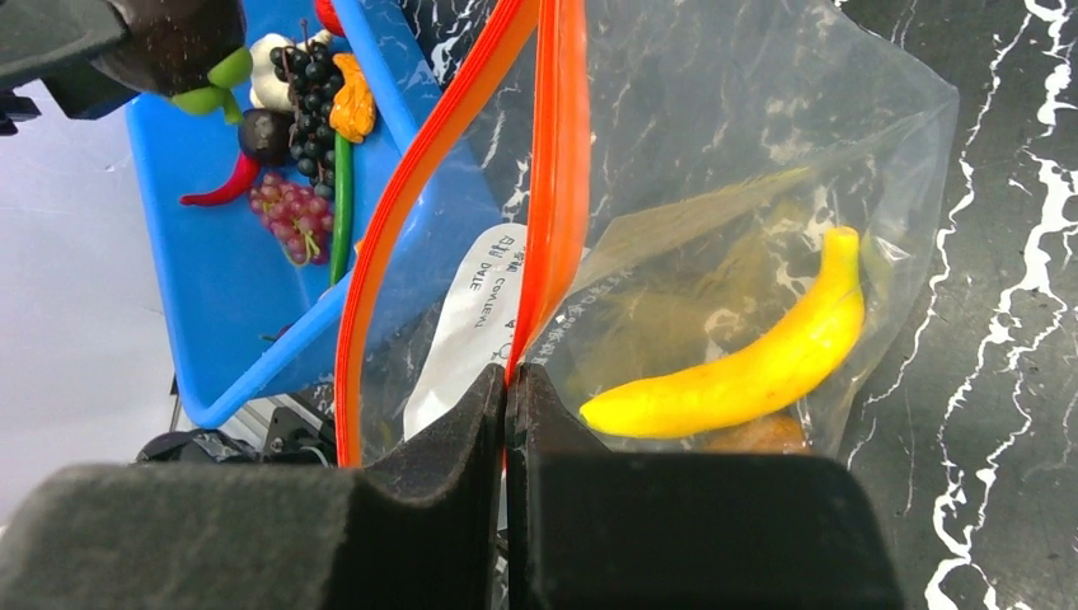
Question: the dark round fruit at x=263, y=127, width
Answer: 5.4 cm

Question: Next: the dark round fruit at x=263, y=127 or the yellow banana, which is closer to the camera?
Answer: The yellow banana

